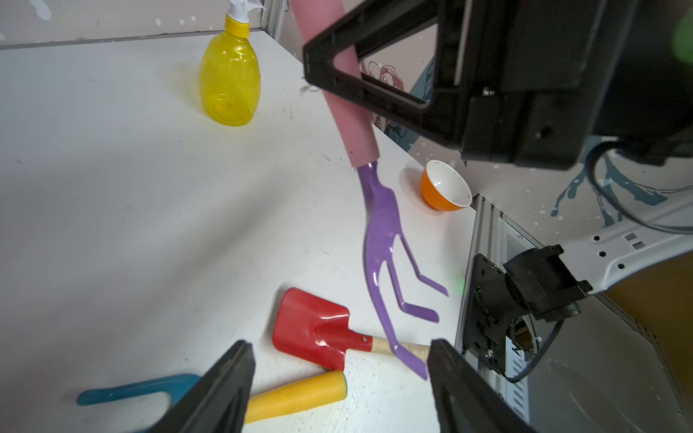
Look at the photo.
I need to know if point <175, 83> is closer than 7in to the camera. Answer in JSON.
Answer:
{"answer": false}
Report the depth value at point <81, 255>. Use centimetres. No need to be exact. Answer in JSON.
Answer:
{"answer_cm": 23}
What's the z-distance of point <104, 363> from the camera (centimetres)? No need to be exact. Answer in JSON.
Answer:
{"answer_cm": 20}
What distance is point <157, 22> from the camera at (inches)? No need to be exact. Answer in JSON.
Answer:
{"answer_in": 19}
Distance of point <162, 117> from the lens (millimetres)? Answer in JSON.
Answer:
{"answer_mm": 360}
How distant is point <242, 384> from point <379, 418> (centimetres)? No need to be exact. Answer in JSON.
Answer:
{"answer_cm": 25}
